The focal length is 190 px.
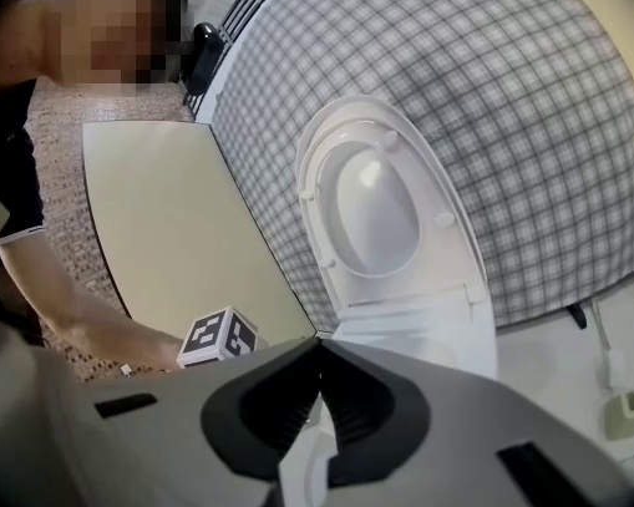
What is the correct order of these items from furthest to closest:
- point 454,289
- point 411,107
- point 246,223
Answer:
point 246,223 → point 411,107 → point 454,289

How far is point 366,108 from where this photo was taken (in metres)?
0.357

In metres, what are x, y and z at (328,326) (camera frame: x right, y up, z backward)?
(0.072, -0.476, -1.177)

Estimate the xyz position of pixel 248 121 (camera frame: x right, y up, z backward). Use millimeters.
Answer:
(-376, 721, -866)

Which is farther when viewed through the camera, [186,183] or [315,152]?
[186,183]

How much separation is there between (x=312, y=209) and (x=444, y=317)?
1.311ft

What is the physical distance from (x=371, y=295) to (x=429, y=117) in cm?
54.5

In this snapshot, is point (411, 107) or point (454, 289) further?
point (411, 107)

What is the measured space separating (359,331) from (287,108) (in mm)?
882

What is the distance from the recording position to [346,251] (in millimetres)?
498

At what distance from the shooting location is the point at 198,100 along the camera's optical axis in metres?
2.230

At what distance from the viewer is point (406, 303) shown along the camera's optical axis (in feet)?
1.316

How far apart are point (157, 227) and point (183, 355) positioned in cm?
90.6

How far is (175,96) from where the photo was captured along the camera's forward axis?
2.334 metres

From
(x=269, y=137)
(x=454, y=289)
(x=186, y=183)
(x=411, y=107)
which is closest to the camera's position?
(x=454, y=289)

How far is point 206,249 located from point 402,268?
95.5 centimetres

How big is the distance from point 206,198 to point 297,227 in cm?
58.6

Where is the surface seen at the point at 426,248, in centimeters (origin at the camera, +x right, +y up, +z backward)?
(21.6, 0.9, -34.2)

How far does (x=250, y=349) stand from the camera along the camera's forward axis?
0.208 metres

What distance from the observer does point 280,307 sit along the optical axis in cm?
118.3

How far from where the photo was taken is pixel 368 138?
34.8 cm

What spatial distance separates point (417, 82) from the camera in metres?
0.400

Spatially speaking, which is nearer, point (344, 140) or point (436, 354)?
point (436, 354)
